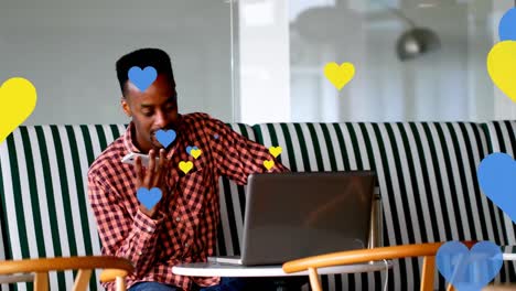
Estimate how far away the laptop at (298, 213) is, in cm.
240.4
